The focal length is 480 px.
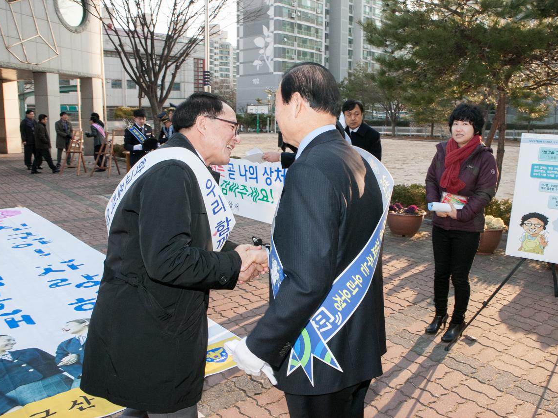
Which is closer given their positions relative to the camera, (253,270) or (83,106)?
(253,270)

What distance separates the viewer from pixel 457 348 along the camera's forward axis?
412cm

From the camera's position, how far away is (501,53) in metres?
7.39

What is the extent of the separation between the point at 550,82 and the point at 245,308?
21.6ft

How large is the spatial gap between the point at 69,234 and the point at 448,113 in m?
7.62

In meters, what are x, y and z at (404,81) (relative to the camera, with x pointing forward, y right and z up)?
(8.25, 2.15, 2.19)

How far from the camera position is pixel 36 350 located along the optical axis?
3.78 metres

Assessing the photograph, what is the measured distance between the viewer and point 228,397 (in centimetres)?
332

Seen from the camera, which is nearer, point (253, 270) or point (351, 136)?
point (253, 270)

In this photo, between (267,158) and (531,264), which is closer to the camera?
(267,158)

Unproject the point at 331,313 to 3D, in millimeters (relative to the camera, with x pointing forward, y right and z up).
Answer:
(1673, 182, -364)

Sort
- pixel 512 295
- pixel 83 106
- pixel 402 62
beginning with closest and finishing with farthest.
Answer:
pixel 512 295 < pixel 402 62 < pixel 83 106

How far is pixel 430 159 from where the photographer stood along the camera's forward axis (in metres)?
24.2

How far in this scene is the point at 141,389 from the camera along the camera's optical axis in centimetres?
195

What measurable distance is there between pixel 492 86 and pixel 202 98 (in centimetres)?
657

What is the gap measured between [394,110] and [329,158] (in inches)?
2056

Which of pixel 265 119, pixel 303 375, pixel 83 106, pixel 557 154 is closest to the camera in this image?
pixel 303 375

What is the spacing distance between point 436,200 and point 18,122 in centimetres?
2247

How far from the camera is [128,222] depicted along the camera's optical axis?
6.36 feet

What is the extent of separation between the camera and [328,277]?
1.56 metres

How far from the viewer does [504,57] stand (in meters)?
7.56

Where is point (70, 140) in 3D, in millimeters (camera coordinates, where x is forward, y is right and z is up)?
(15305, -6693, 2194)

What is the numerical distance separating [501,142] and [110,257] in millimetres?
8954
